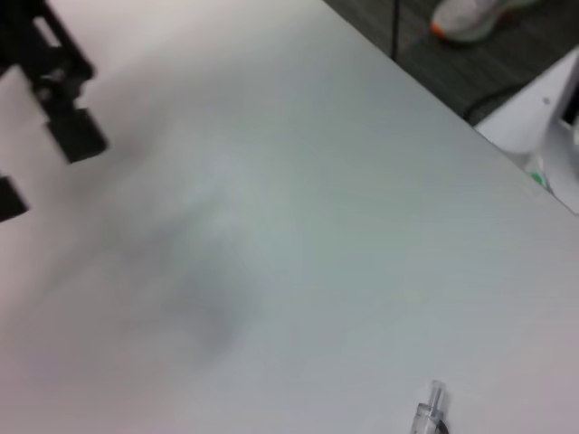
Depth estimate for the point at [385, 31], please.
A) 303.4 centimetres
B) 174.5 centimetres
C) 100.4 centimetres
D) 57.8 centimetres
C)
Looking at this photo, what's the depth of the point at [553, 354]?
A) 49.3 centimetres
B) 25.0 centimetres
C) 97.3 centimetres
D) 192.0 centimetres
B)
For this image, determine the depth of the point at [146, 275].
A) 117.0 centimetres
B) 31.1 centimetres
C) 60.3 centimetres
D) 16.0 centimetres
B)
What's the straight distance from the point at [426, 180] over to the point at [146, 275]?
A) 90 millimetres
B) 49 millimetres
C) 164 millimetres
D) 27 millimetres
C)
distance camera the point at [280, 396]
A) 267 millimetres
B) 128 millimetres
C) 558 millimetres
A)
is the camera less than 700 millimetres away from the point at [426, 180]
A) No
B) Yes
B)
